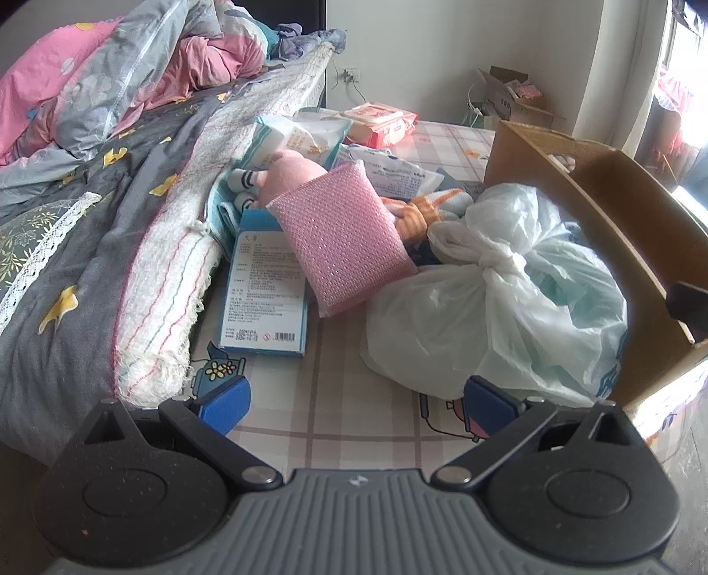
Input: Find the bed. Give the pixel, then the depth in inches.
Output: [89, 248], 11.3 inches
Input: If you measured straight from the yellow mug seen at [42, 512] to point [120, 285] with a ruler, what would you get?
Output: I don't see the yellow mug anywhere in the frame.
